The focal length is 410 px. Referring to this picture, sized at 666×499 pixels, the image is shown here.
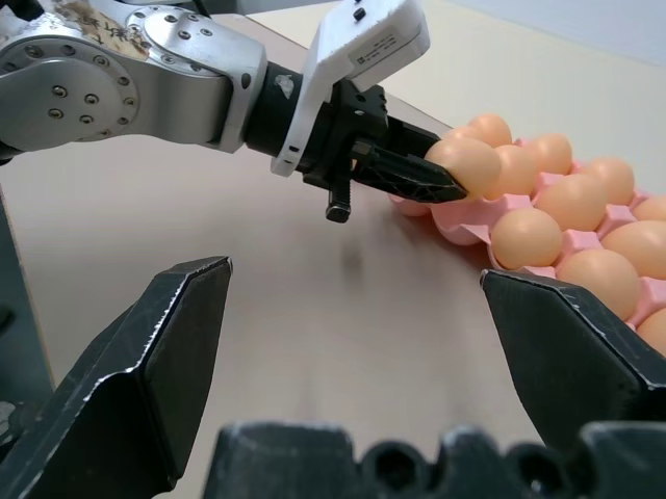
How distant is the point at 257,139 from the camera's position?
8.84 inches

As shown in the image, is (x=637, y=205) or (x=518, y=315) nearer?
(x=518, y=315)

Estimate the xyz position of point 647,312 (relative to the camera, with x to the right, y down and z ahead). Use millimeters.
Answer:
(169, 33, 214)

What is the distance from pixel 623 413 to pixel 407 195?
0.198 metres

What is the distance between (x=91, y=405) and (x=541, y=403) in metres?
0.078

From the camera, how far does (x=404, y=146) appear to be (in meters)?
0.269

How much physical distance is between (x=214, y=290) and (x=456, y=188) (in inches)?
7.71

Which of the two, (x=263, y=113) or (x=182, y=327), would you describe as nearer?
(x=182, y=327)

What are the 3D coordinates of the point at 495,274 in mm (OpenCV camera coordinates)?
(40, 6, 96)

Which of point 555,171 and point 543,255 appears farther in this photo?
point 555,171

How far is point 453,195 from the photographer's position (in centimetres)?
25.3

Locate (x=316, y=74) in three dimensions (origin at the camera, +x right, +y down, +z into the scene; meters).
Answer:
(-0.005, -0.081, 0.189)

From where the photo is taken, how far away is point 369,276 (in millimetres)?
270

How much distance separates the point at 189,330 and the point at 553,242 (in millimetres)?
222

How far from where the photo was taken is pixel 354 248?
28.8 centimetres

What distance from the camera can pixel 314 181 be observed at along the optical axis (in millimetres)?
244

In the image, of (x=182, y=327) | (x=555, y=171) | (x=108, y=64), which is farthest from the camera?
(x=555, y=171)

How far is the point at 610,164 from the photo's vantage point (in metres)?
0.281

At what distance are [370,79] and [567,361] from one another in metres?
0.165

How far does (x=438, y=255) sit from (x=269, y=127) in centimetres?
14.4

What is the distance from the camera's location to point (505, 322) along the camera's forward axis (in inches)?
3.67

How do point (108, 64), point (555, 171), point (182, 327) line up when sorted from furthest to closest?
point (555, 171) > point (108, 64) > point (182, 327)

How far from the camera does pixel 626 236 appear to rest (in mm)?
239
